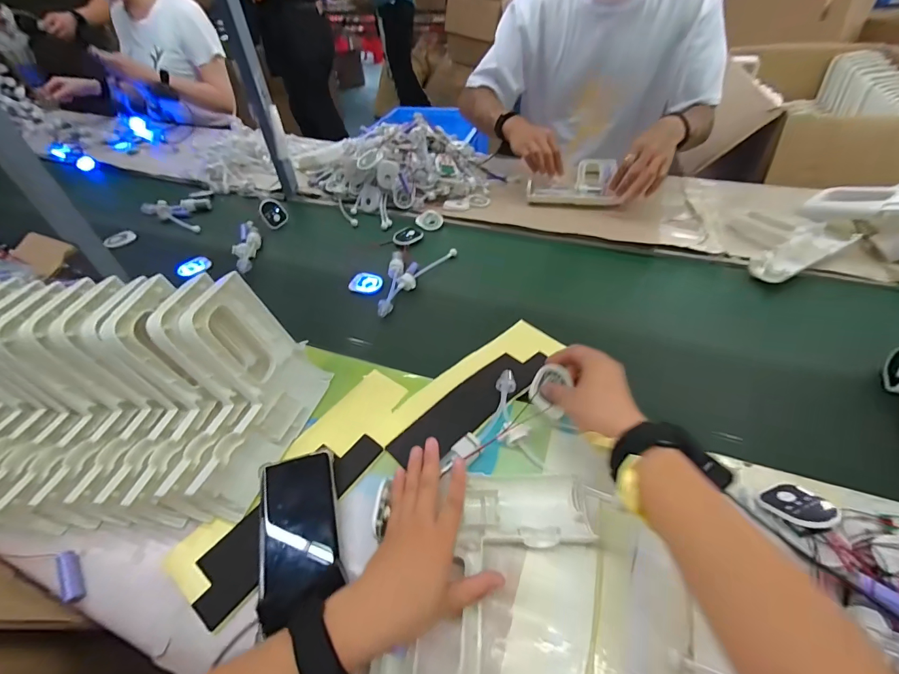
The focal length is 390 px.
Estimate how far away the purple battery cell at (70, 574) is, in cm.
37.7
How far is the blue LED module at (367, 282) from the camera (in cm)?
69.8
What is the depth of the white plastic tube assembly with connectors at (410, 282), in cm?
70.3
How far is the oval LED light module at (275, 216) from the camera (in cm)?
83.3
